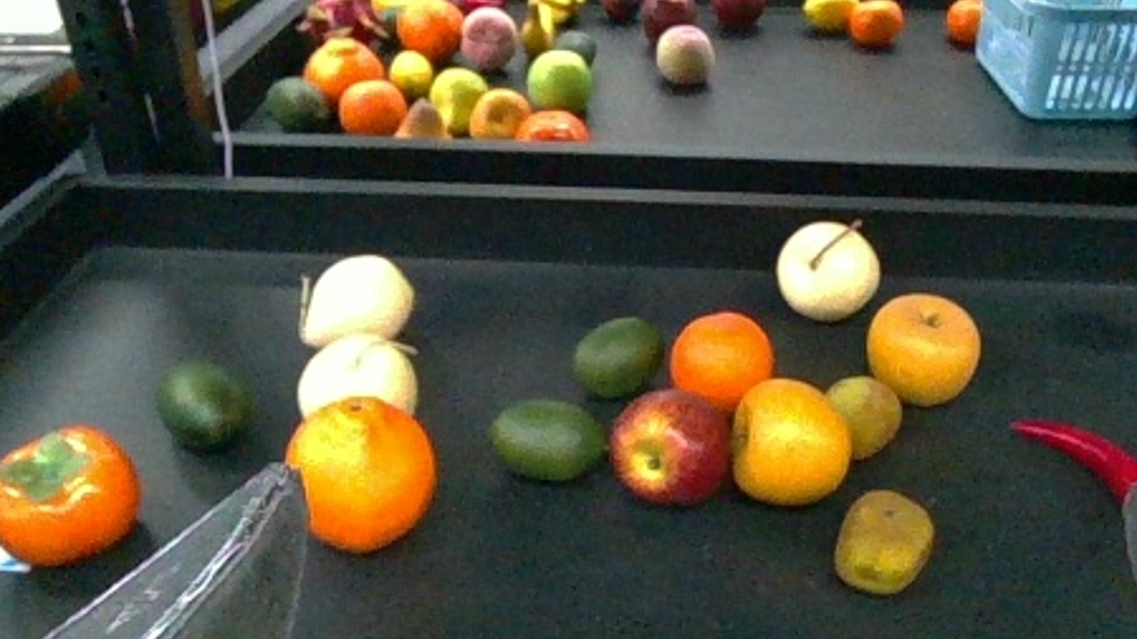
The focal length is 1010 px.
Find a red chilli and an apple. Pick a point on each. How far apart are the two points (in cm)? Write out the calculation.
Red chilli: at (1085, 445), depth ≈ 74.2 cm
Apple: at (668, 438), depth ≈ 67.6 cm
Difference across the image ≈ 31.2 cm
Depth difference = 74.2 − 67.6 = 6.6 cm
Total distance = √(difference across the image² + depth difference²) = √(31.2² + 6.6²) = 31.9 cm
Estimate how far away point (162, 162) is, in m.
1.027
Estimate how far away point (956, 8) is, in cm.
172.2
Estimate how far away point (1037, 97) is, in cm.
140.5
